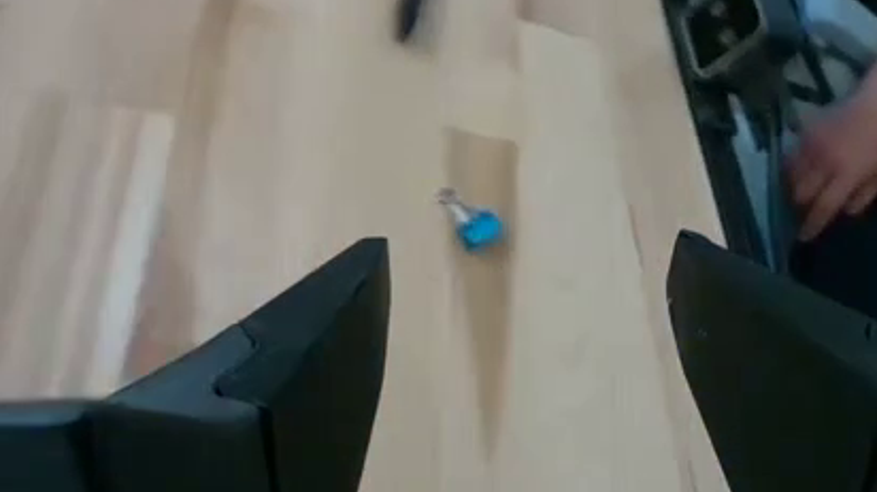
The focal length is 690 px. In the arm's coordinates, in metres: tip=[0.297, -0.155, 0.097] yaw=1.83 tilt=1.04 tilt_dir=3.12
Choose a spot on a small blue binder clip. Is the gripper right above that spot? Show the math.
Small blue binder clip: pixel (473, 222)
Spot straight below the gripper: (340, 435)
Offset right in the image: about 0.037 m
Offset up in the image: about 0.075 m
Image right, in the arm's axes = (cos(yaw), sin(yaw)) = (cos(1.83), sin(1.83)) = (-0.256, 0.967)
Image up, in the arm's axes = (-sin(yaw), cos(yaw)) = (-0.967, -0.256)
Move = offset right * image right + offset up * image up = 0.037 * (-0.256, 0.967) + 0.075 * (-0.967, -0.256) = (-0.082, 0.017) m
Goal = tip + move = (0.297, -0.155) + (-0.082, 0.017) = (0.215, -0.138) m
Length of the move = sqrt((-0.082)^2 + 0.017^2) = 0.084 m
Lined up (within 0.02 m)? 0.084 >= 0.02, so no
